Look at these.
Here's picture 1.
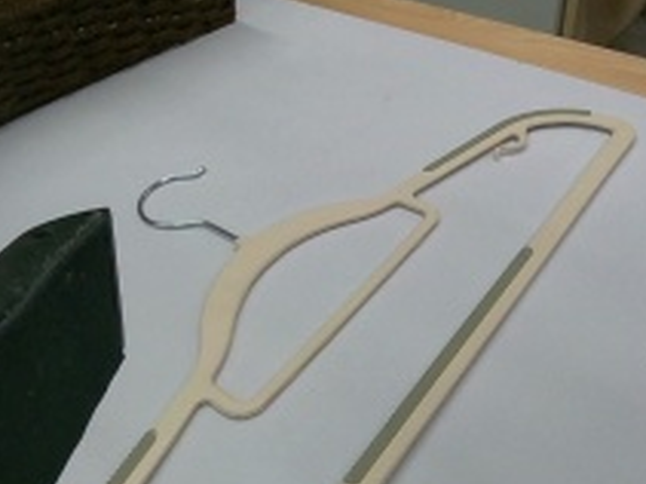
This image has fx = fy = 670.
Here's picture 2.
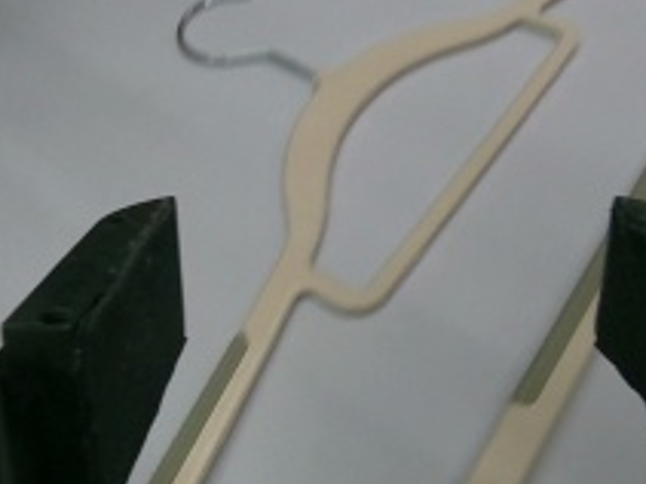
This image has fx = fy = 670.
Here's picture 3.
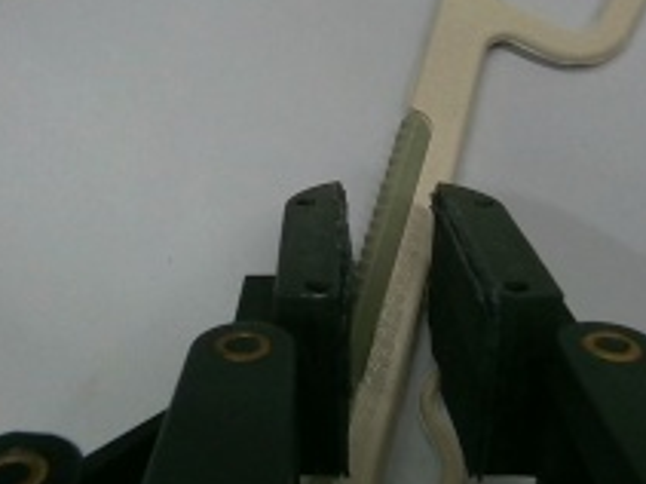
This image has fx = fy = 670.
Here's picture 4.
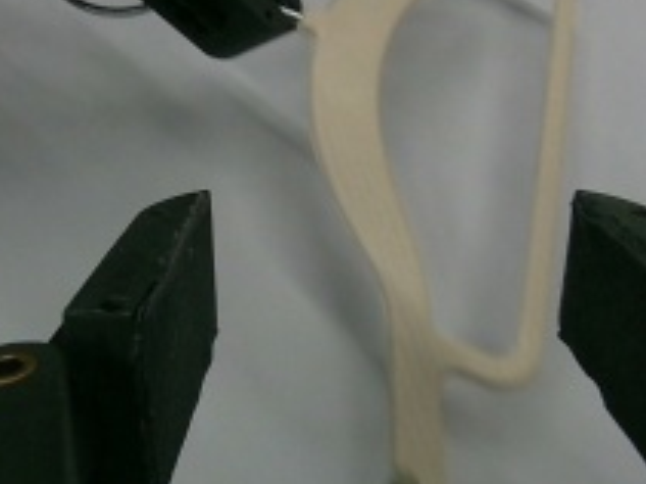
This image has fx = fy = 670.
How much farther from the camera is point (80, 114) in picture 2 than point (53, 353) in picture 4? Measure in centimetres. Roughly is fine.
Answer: 19 centimeters
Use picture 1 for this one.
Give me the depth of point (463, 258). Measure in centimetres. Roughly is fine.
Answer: 32 centimeters
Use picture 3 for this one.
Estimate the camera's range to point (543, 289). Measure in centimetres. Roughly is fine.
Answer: 7 centimeters
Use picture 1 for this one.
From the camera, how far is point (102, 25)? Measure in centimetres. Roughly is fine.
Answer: 47 centimeters
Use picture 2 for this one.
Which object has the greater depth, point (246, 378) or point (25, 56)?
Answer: point (25, 56)
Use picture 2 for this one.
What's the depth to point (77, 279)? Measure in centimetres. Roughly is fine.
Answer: 8 centimeters
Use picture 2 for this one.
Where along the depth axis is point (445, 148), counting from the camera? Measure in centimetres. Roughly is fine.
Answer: 23 centimeters
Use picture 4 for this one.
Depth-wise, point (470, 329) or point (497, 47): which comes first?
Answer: point (470, 329)
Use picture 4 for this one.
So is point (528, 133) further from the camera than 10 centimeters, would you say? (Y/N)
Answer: Y
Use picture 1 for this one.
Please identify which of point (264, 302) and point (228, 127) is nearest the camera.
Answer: point (264, 302)
